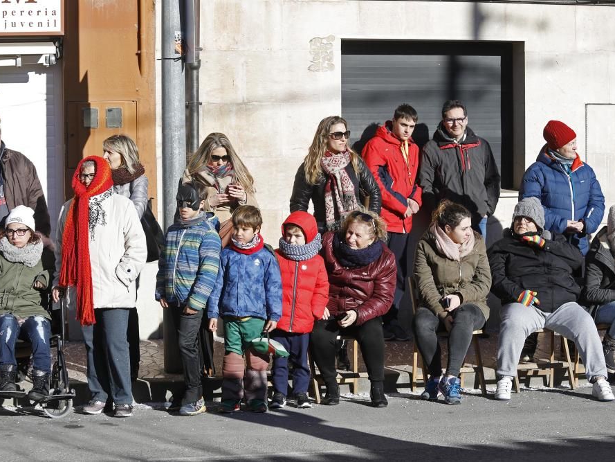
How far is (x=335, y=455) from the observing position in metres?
13.5

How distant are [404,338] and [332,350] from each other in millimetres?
4081

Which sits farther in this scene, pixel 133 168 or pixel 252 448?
pixel 133 168

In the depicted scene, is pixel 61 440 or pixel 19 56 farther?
pixel 19 56

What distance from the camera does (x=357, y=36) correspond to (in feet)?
72.6

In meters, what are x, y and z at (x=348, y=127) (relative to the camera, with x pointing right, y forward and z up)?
(0.40, 22.36, 1.01)

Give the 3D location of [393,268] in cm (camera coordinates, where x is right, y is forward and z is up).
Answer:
(65, 1719, -28)

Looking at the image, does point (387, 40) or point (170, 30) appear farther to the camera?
point (387, 40)

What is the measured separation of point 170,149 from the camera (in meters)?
17.2

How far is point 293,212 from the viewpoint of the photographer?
17.0m

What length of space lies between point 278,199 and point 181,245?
605 centimetres

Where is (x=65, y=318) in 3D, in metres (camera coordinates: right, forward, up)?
(-1.78, 16.69, -0.64)

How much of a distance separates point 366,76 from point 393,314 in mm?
2975

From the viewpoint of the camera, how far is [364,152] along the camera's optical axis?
20754mm

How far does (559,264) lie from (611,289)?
1.78 ft

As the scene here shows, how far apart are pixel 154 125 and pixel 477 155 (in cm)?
311

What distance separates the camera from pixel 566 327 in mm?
17575

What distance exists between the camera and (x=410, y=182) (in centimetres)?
2071

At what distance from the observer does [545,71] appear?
22859mm

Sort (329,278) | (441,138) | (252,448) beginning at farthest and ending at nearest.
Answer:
1. (441,138)
2. (329,278)
3. (252,448)

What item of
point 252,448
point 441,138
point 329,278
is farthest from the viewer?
point 441,138

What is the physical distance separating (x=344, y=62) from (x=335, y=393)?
6.49m

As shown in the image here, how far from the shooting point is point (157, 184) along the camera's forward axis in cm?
2157
